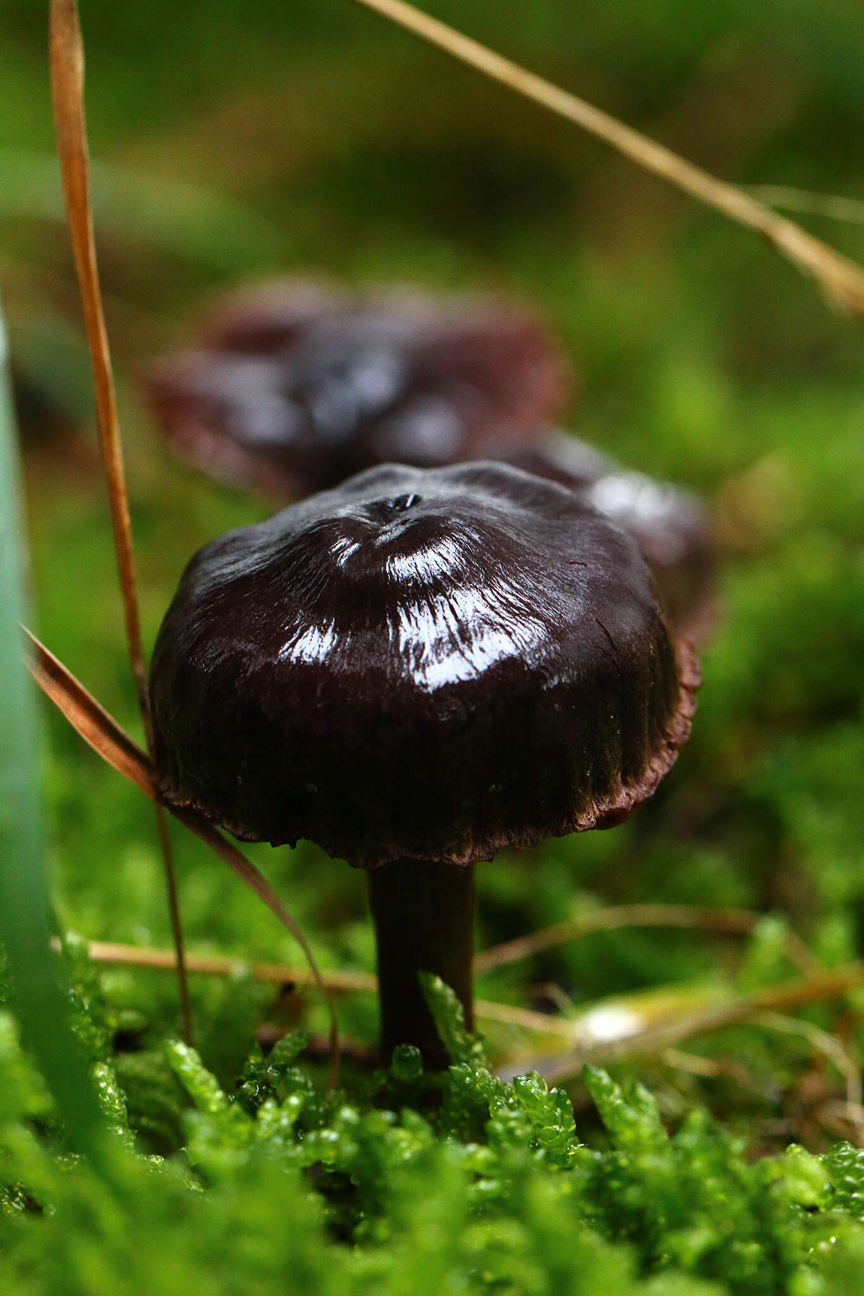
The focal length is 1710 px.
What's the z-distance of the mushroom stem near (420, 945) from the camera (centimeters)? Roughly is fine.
11 cm
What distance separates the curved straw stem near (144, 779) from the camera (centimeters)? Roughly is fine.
11 cm
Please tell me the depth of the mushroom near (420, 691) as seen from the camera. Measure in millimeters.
96 mm
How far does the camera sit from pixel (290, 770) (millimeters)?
97 mm
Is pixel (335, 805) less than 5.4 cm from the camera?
No
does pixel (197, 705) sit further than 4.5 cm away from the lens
Yes
